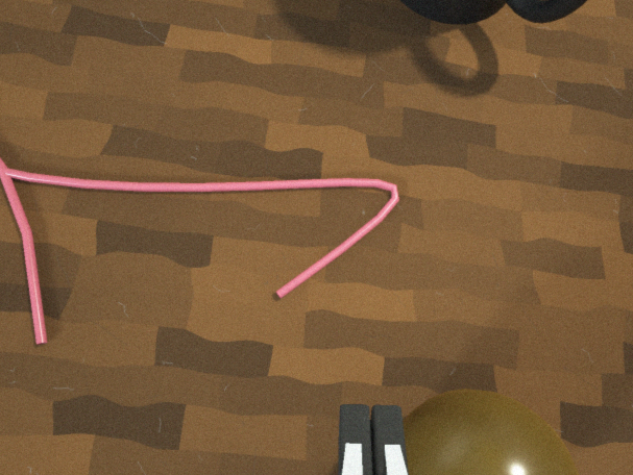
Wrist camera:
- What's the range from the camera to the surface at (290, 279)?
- The camera is 21 cm from the surface at (290, 279).
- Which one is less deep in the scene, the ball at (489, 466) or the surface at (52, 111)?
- Pretty sure it's the ball at (489, 466).
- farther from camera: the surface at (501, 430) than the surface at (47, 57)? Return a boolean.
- False
